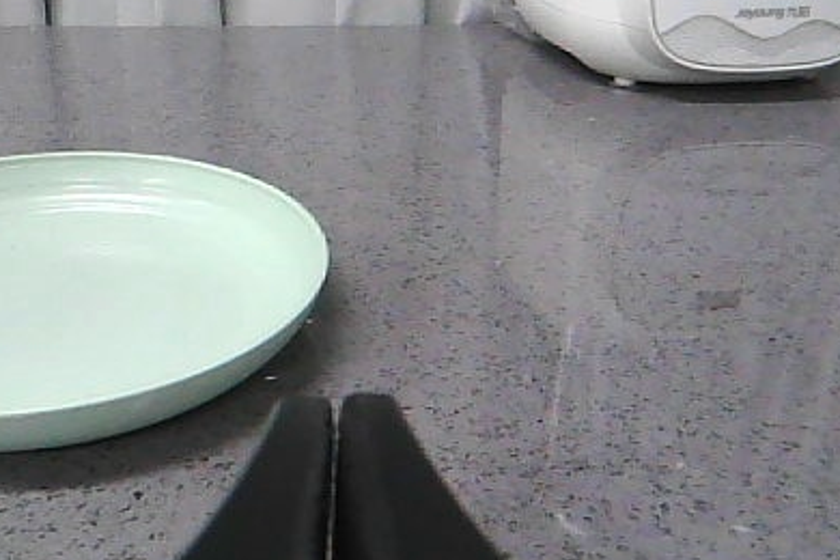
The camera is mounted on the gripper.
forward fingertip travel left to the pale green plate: 0.24 m
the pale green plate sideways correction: Left by 0.11 m
